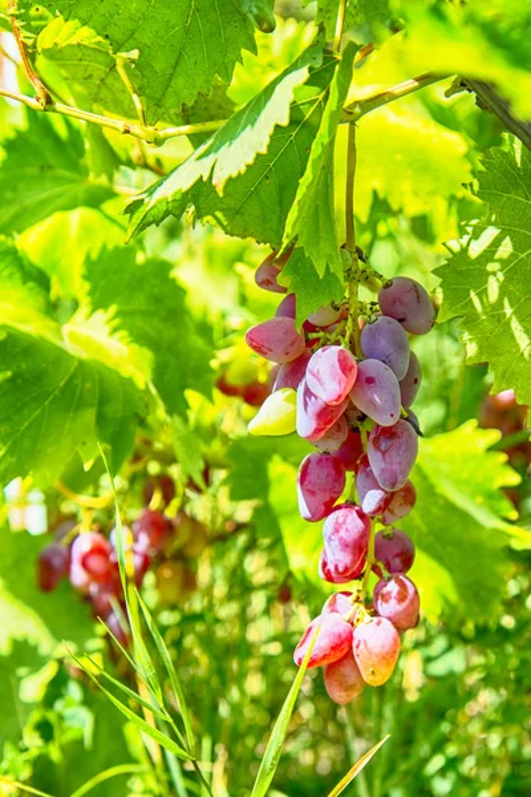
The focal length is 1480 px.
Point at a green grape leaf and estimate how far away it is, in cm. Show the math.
Location: (319, 179)
Edges: (319, 275), (348, 44)
Apparent size = √((348 - 319)² + (275 - 44)²) = 233 px
Actual size ≈ 7.9 cm
Distance from the camera = focal length × actual size / apparent size = 1480 × 7.9 / 233 = 50.2 cm
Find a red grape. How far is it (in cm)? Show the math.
Location: (319, 485)
Edges: (311, 520), (327, 454)
Apparent size = √((327 - 311)² + (520 - 454)²) = 68 px
Actual size ≈ 2.5 cm
Distance from the camera = focal length × actual size / apparent size = 1480 × 2.5 / 68 = 54.4 cm
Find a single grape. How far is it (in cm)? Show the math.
Location: (392, 453)
Edges: (388, 489), (400, 420)
Apparent size = √((400 - 388)² + (489 - 420)²) = 70 px
Actual size ≈ 2.5 cm
Distance from the camera = focal length × actual size / apparent size = 1480 × 2.5 / 70 = 52.9 cm
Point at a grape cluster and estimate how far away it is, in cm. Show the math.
Location: (365, 442)
Edges: (353, 271), (361, 690)
Apparent size = √((361 - 353)² + (690 - 271)²) = 419 px
Actual size ≈ 15.3 cm
Distance from the camera = focal length × actual size / apparent size = 1480 × 15.3 / 419 = 54.0 cm
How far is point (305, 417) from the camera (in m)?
0.522
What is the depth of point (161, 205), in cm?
50.7
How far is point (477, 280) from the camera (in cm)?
55.1
